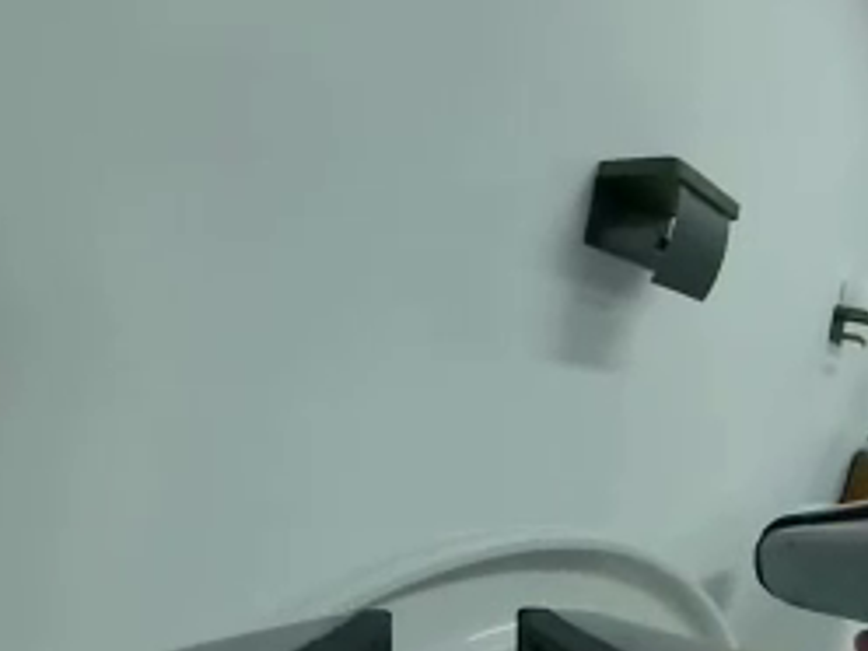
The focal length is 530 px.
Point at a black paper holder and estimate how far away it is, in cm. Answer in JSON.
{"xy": [659, 218], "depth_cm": 52.2}
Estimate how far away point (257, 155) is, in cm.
35.6
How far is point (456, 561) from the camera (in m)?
0.166
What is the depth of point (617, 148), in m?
0.587
